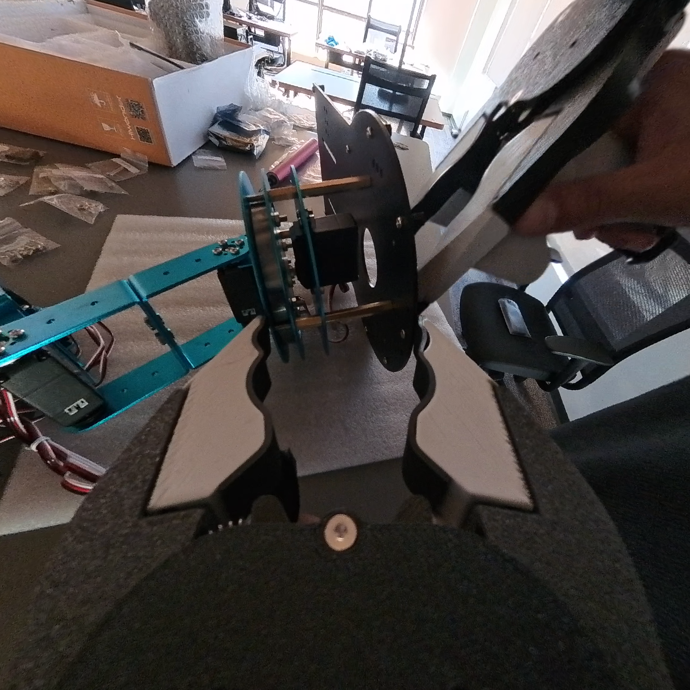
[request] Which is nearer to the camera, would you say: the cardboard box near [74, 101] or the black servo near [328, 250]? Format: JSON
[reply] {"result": "black servo"}
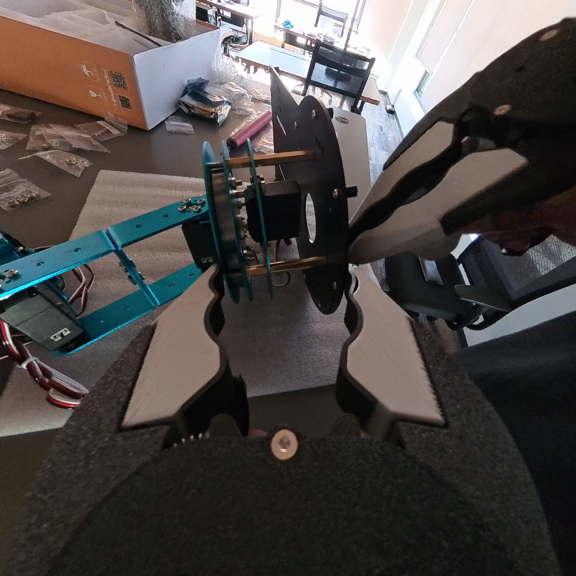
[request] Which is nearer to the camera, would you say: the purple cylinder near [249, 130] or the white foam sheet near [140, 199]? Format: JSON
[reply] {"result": "white foam sheet"}
